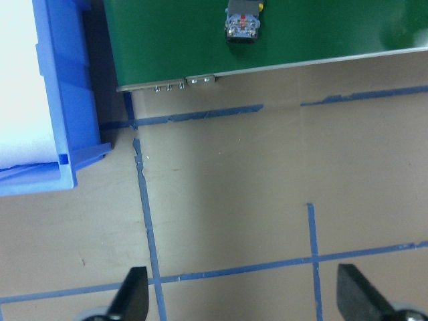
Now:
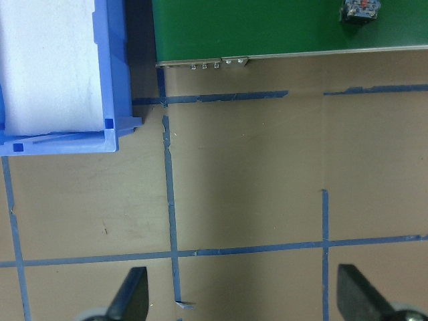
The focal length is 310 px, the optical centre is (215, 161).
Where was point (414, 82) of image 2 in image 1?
[395, 86]
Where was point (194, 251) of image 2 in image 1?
[178, 276]
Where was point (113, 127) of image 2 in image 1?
[68, 162]
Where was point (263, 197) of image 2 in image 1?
[245, 216]
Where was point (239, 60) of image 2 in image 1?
[205, 79]
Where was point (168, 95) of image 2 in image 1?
[137, 117]
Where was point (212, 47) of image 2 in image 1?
[175, 67]
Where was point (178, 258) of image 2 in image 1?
[162, 284]
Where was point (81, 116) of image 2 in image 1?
[45, 146]
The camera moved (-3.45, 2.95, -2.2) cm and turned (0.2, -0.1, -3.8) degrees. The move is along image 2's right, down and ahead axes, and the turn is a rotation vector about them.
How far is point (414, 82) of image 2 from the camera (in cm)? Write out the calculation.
In image 1: (395, 86)
Lens distortion: small
With the camera's turn undone = (395, 86) rotated by (-0.2, 0.1, 3.8) degrees = (400, 99)
Parallax in y = 99 - 82 = 17 px
Pixels from centre = 99 - 161 = -62 px
Depth = (focal length × move down - pixels from centre × move ahead) / parallax = (310 × 2.95 - (-62) × (-2.2)) / 17 = (914.5 - 136.4) / 17 = 778.1 / 17 = 45.8 cm
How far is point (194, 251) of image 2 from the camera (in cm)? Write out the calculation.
In image 1: (178, 276)
Lens distortion: small
With the camera's turn undone = (178, 276) rotated by (-0.2, 0.1, 3.8) degrees = (171, 275)
Parallax in y = 275 - 251 = 24 px
Pixels from centre = 275 - 161 = 114 px
Depth = (focal length × move down - pixels from centre × move ahead) / parallax = (310 × 2.95 - 114 × (-2.2)) / 24 = (914.5 - (-250.8)) / 24 = 1165.3 / 24 = 48.6 cm
